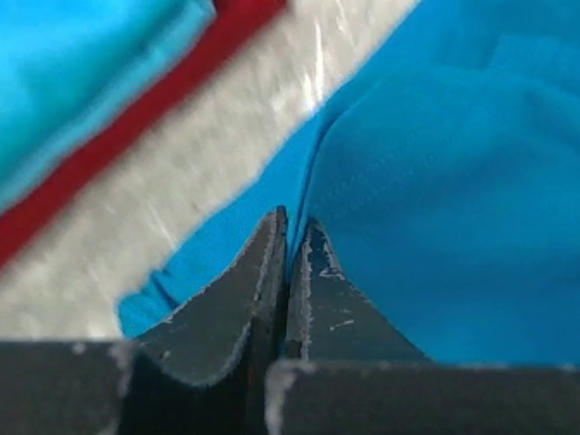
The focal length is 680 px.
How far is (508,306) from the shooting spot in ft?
0.749

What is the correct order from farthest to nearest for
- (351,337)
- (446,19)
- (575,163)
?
(446,19) > (575,163) > (351,337)

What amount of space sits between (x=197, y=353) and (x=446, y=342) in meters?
0.170

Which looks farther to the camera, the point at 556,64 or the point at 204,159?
the point at 204,159

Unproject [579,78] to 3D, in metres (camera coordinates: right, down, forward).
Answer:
(0.098, -0.047, 0.220)

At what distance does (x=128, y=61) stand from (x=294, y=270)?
16.7cm

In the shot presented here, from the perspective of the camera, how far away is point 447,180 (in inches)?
9.01

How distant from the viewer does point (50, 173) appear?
0.970ft

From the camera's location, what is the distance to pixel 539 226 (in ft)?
0.722

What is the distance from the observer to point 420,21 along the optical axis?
9.72 inches

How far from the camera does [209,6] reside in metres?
0.253

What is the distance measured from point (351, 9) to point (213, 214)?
0.101m

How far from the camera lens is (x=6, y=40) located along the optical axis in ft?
0.780

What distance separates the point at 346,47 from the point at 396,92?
4.1 centimetres

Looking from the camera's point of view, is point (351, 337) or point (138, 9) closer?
point (351, 337)

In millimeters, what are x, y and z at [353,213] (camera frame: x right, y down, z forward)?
(22, -2, 232)

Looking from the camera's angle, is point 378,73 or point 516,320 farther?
point 378,73

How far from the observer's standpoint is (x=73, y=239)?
0.323m

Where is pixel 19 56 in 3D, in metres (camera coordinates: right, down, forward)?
(-0.095, -0.057, 0.237)

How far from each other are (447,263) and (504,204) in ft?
0.091

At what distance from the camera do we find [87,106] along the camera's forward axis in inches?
10.31

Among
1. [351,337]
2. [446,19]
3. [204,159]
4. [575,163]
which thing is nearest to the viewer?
[351,337]

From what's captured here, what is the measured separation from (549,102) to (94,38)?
158 mm
